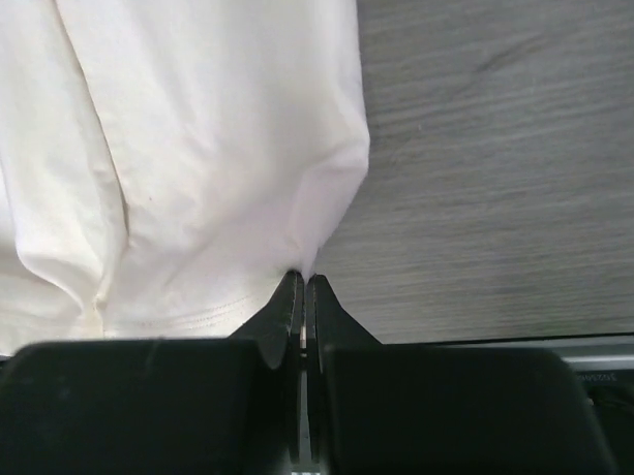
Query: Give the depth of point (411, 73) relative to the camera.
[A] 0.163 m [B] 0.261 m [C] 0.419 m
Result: [A] 0.163 m
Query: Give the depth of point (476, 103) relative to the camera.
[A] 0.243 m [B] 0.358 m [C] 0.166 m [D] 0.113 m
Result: [C] 0.166 m
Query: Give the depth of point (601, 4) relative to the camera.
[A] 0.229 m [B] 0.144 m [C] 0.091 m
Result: [B] 0.144 m
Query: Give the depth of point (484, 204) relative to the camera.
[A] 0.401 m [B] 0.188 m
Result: [B] 0.188 m
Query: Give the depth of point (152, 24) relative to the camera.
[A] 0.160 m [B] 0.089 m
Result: [A] 0.160 m
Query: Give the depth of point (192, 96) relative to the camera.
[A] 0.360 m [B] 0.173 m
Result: [B] 0.173 m
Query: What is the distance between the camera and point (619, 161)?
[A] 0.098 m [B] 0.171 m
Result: [B] 0.171 m
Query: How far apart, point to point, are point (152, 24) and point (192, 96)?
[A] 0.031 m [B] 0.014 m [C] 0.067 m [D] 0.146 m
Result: [A] 0.031 m
